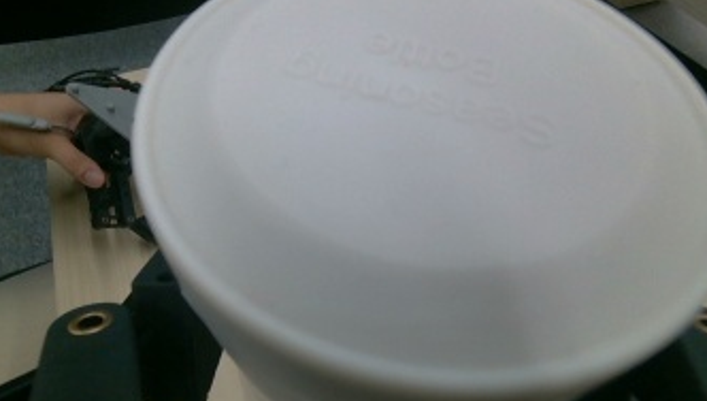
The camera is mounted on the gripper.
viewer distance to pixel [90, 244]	0.427 m
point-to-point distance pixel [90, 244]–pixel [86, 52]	1.364 m
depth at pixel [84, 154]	0.397 m
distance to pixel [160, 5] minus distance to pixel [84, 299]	0.949 m
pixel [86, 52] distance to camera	1.500 m
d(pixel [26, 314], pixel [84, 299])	0.101 m
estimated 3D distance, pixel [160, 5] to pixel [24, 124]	1.125 m
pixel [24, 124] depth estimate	0.384 m
